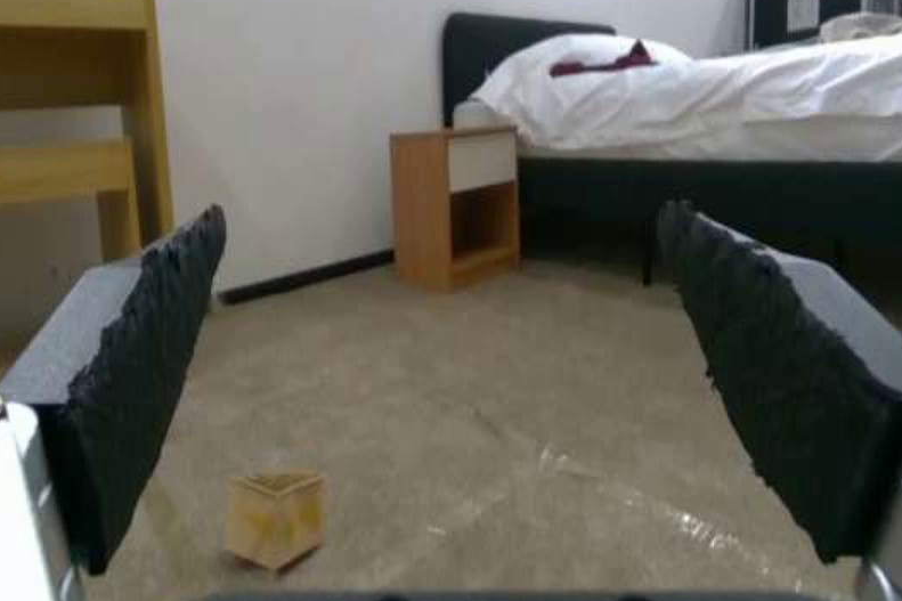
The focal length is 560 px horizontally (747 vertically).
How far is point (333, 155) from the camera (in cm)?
231.3
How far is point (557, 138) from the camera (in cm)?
213.6
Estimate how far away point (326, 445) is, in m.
1.125
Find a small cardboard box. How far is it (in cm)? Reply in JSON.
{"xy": [276, 518], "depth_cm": 81.1}
